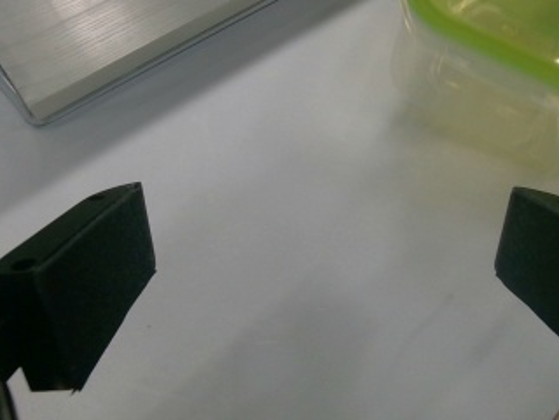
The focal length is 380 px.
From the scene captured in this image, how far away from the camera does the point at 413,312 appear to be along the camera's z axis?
0.134 meters

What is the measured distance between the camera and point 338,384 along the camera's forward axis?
0.124 metres

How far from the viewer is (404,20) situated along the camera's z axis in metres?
0.226

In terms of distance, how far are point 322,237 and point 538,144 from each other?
0.111 m

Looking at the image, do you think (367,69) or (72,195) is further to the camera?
(367,69)

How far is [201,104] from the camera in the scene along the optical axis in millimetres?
207

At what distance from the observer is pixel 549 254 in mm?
79

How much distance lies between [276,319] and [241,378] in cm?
2.3

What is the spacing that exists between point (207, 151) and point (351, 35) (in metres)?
0.116

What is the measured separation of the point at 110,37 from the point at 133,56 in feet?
0.083

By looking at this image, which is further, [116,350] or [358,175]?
[358,175]

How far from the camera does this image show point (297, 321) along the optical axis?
0.137 meters

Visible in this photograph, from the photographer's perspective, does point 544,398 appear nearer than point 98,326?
No

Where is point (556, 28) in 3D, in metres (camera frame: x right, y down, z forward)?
(0.158, -0.103, 0.206)

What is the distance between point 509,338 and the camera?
0.411 ft

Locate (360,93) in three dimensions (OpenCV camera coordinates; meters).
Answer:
(0.043, -0.061, 0.198)

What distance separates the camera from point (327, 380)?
0.125m
